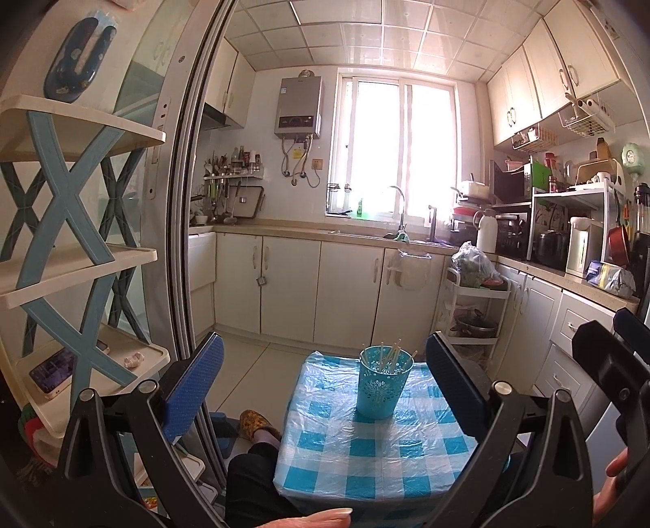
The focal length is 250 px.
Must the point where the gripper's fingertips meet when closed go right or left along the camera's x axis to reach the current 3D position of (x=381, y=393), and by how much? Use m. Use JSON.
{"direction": "right", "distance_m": 0.132}

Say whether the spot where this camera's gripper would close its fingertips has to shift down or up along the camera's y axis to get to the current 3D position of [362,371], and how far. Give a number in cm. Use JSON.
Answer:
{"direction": "down", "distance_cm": 20.9}

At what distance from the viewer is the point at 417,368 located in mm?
748

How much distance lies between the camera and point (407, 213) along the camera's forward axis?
191.8 cm

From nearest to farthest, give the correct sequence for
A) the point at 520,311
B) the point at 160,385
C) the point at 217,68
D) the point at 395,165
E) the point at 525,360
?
the point at 160,385
the point at 525,360
the point at 520,311
the point at 217,68
the point at 395,165

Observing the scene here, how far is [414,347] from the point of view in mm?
1477

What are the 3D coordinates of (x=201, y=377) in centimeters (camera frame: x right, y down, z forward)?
(-5.0, 4.6, 8.7)

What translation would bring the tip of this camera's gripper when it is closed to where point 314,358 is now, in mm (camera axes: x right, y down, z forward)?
(-28, 274, 650)

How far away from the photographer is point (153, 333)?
0.417 meters

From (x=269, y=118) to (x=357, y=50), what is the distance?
3.187 ft

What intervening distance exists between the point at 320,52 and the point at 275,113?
69.4 centimetres

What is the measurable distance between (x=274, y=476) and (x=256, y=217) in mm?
1913

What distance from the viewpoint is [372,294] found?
1461 mm

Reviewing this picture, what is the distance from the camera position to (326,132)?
6.081 ft

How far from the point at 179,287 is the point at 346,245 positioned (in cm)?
111.0

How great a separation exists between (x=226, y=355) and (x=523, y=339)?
169.8 centimetres

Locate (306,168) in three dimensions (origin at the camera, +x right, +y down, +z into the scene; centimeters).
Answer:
(-13.3, -77.3, 192.1)

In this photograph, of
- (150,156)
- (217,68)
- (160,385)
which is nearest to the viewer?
(160,385)

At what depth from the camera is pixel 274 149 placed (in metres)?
1.915

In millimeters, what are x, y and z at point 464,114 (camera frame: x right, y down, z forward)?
(1223, -1290, 1616)

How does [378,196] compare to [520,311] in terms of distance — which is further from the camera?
[378,196]

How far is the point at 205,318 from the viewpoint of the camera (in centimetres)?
156.5

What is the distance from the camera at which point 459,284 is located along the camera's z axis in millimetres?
1127

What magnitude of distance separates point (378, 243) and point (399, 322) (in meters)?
0.508

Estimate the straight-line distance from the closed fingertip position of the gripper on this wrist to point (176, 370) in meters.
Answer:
0.077

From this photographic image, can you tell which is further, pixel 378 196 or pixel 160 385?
pixel 378 196
